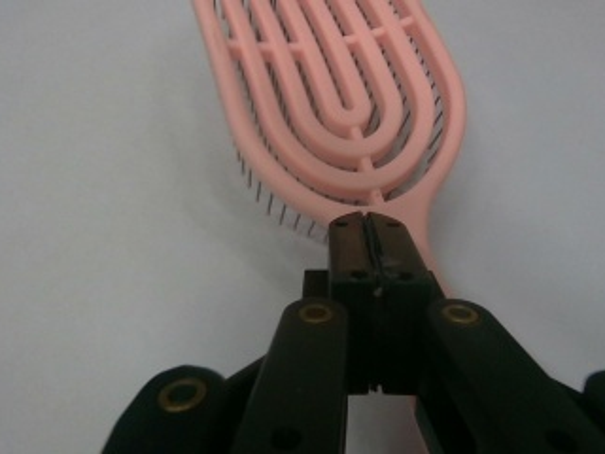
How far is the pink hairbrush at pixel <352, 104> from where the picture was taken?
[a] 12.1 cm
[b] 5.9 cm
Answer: [a] 12.1 cm
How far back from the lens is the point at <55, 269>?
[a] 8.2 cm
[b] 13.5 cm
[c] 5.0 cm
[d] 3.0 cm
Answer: [b] 13.5 cm
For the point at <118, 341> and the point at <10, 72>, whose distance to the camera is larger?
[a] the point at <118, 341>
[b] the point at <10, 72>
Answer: [b] the point at <10, 72>
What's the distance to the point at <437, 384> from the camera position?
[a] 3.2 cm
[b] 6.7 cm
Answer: [b] 6.7 cm
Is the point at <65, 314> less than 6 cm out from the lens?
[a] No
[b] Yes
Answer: [a] No
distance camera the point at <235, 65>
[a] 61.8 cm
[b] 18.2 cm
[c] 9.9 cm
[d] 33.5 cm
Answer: [c] 9.9 cm
